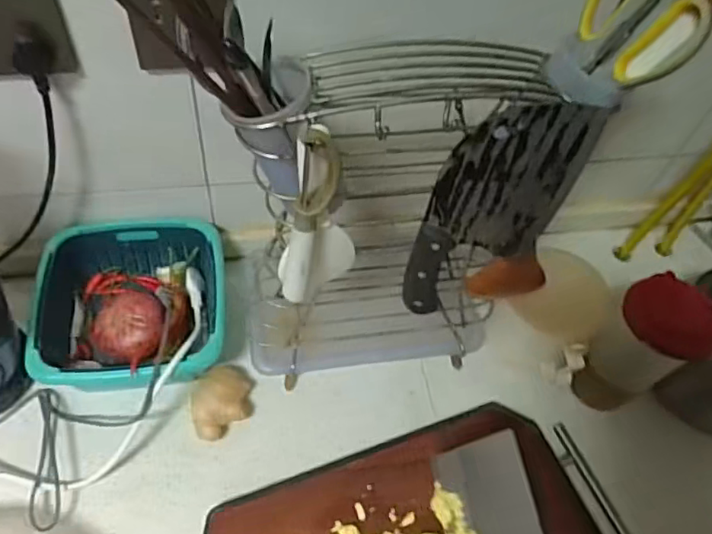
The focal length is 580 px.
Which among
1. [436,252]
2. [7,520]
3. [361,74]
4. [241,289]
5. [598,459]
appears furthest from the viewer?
[241,289]

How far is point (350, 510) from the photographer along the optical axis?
1.866 feet

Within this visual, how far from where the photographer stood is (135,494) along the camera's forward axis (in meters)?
0.57

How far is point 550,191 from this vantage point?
42.8 cm

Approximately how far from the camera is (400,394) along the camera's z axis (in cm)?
66.9

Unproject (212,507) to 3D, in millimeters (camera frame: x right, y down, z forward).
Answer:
(-142, 238, 563)

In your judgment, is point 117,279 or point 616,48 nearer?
point 616,48

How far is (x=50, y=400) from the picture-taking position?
62.4 centimetres

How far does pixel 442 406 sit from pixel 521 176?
0.32m

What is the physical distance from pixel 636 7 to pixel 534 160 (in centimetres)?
11.5

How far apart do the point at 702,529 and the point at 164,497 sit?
1.837 ft

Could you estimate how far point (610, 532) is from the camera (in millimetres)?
592

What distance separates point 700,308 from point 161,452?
0.55m

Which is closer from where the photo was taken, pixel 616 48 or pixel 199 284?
pixel 616 48

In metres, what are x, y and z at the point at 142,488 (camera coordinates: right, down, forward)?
(-0.219, 0.226, 0.577)

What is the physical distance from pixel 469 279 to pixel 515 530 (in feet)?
0.70

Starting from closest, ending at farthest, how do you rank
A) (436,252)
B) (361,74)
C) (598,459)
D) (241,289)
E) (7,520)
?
(361,74), (436,252), (7,520), (598,459), (241,289)

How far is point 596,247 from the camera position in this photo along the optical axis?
0.83 metres

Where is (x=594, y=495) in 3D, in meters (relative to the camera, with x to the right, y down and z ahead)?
(0.247, 0.237, 0.609)

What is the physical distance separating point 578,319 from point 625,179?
0.24 meters

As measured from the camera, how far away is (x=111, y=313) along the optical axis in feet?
2.08

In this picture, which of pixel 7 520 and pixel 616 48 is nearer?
pixel 616 48

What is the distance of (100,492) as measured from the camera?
0.57m
